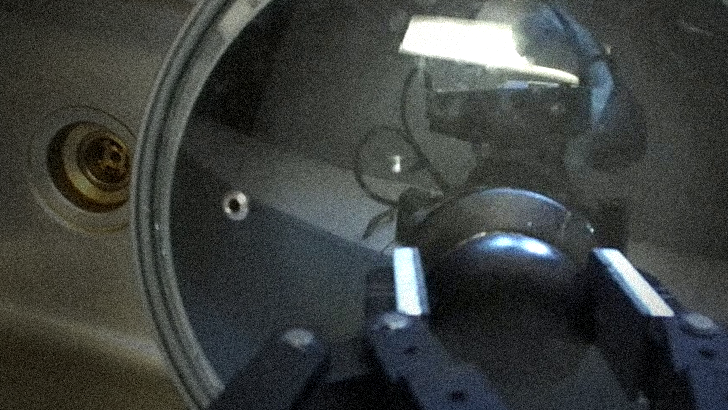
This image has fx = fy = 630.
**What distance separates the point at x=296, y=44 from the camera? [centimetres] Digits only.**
20.8

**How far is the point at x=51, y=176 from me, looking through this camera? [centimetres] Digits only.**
60.0

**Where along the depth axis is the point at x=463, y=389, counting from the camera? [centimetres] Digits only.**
9.7

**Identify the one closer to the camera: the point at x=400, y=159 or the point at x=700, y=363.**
point at x=700, y=363

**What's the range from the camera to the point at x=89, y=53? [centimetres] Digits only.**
54.7

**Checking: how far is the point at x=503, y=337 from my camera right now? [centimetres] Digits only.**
15.9

